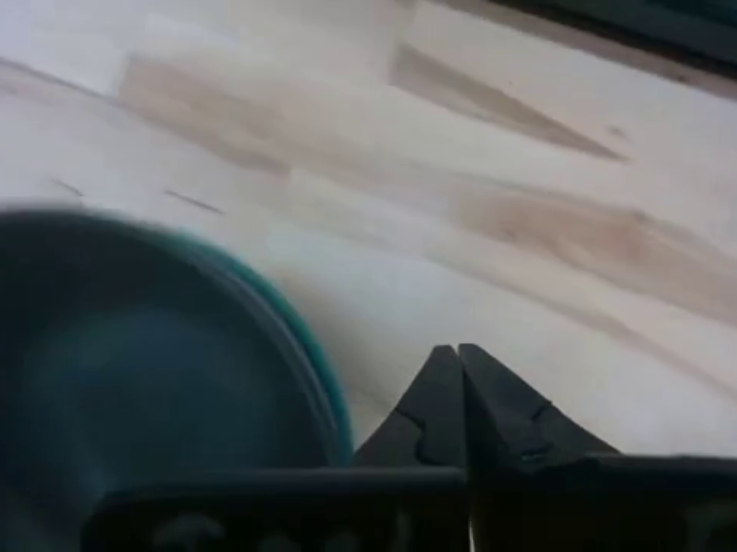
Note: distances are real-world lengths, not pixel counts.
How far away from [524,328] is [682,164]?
9.3 centimetres

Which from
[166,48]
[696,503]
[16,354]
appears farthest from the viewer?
[166,48]

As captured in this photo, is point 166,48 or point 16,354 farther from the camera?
point 166,48

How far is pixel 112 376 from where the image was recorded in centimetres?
16.5

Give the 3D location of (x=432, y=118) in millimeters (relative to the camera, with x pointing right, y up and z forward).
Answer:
(28, 67, 212)

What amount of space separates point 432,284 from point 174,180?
0.124 meters

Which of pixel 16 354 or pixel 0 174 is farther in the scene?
pixel 0 174

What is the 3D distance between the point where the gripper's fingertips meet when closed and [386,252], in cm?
10.7

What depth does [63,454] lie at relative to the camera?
166 millimetres

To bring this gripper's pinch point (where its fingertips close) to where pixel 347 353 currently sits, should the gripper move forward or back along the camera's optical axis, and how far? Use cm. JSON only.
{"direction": "forward", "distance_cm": 10.3}

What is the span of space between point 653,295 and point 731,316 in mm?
31

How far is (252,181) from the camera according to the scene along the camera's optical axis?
0.222 m

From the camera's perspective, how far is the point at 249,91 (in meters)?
0.225

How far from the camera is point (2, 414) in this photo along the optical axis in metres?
0.160

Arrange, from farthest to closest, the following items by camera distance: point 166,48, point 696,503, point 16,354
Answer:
point 166,48
point 16,354
point 696,503

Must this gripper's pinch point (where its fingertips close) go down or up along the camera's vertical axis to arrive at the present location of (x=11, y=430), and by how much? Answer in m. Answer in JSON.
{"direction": "down", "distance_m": 0.029}

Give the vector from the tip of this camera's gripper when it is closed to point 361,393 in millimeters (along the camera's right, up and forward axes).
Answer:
(-20, -30, 101)

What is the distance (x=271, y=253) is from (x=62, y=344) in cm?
8.5

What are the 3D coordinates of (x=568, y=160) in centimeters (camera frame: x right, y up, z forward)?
(8.3, 4.8, 20.2)

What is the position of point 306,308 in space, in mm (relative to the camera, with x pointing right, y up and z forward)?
(-26, -14, 215)

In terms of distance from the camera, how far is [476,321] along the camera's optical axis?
203mm

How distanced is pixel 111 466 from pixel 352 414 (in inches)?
3.47

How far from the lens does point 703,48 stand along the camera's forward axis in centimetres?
18.9

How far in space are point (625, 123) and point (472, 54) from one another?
0.232ft

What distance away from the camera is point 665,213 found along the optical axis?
19.4 centimetres

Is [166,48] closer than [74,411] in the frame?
No

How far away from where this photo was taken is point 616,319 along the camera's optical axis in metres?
0.195
